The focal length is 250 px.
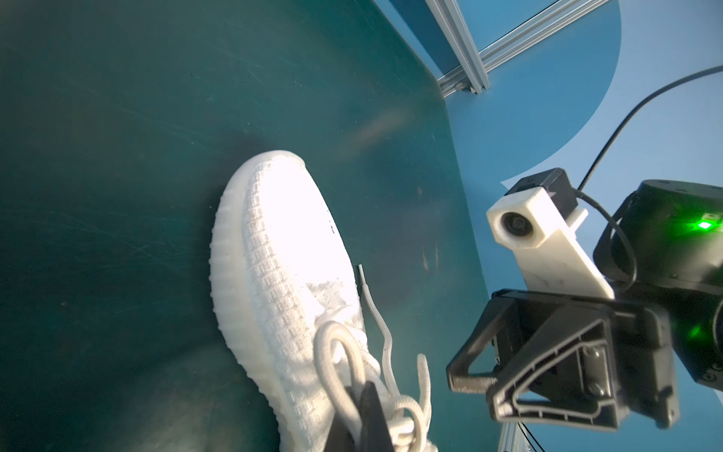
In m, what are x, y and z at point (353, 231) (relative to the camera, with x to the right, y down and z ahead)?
(-0.003, -0.011, 0.226)

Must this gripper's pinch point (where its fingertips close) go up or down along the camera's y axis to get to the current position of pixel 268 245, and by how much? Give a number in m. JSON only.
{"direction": "up", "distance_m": 0.051}

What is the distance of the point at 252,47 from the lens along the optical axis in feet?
0.57

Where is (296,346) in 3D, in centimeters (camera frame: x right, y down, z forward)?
(-2.7, 4.3, 11.6)

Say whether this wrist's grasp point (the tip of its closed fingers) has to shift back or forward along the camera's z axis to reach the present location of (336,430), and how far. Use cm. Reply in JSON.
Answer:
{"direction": "back", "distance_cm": 2.3}

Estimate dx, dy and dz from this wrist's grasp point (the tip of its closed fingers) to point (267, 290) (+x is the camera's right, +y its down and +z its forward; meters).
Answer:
(-0.040, -0.032, 0.022)

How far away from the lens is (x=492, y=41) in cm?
54.4

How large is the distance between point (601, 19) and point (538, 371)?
68.1 cm

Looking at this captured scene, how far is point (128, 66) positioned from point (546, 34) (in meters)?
0.71

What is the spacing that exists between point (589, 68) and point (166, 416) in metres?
0.77

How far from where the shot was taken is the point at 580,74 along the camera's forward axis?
19.76 inches

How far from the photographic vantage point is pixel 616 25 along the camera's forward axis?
1.545ft

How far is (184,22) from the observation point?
0.460 feet

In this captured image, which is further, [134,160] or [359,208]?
[359,208]

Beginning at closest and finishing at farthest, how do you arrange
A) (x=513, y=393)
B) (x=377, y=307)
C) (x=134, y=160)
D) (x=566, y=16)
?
(x=134, y=160)
(x=513, y=393)
(x=377, y=307)
(x=566, y=16)

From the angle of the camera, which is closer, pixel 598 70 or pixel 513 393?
pixel 513 393

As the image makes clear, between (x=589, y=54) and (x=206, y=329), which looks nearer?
(x=206, y=329)

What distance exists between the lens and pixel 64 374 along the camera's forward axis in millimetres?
85

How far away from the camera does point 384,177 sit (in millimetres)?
288

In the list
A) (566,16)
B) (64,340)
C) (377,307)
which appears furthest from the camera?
(566,16)

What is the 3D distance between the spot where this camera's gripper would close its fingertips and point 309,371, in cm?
3.1

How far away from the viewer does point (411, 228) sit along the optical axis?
32.2 centimetres

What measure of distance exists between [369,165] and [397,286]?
123 millimetres

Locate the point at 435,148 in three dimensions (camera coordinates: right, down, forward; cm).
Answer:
(14.6, -16.7, 46.6)

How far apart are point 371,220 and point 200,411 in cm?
18.6

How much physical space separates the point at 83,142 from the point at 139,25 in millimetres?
66

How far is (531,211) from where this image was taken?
15.4cm
